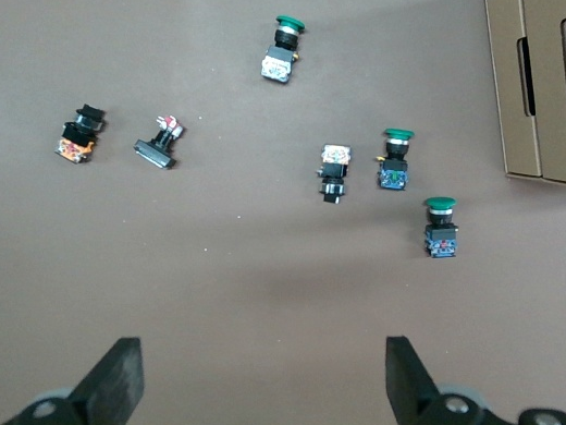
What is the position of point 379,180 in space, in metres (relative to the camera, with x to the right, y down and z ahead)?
(0.131, -0.044, 0.572)

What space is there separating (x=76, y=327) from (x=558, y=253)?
27.61 inches

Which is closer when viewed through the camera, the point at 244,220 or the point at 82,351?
the point at 244,220

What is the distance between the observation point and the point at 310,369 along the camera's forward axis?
62.5 cm

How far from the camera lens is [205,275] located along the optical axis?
60.7 cm

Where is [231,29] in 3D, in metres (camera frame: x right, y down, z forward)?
(-0.068, -0.241, 0.547)

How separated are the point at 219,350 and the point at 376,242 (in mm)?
277

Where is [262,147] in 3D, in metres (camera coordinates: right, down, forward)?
(-0.027, -0.088, 0.572)

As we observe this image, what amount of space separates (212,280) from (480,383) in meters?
0.42

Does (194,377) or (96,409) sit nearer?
(96,409)

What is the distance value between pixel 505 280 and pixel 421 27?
36.7cm

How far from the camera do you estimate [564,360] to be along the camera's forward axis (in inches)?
23.89

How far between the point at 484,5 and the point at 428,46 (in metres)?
0.09

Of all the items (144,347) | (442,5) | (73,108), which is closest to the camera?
(442,5)

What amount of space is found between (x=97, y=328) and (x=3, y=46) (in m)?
0.41

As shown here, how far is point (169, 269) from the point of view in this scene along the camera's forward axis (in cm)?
60.7

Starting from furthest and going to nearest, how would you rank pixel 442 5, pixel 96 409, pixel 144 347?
1. pixel 144 347
2. pixel 442 5
3. pixel 96 409

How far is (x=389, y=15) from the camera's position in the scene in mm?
536

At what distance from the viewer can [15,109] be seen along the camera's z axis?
22.69 inches

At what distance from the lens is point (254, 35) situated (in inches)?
21.54

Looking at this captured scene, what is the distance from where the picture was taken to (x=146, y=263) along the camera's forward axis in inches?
23.90

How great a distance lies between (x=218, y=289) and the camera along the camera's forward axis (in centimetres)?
61.0

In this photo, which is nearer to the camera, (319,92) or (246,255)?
(319,92)
